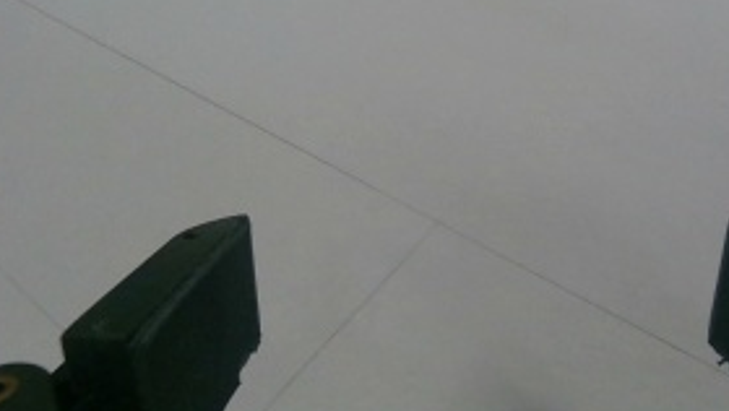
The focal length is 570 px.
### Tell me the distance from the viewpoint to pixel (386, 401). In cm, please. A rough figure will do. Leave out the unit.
14

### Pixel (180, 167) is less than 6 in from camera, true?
no

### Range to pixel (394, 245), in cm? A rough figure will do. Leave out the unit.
18

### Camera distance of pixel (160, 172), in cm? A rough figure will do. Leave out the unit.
21

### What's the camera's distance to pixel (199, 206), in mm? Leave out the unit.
199

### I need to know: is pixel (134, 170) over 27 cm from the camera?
no

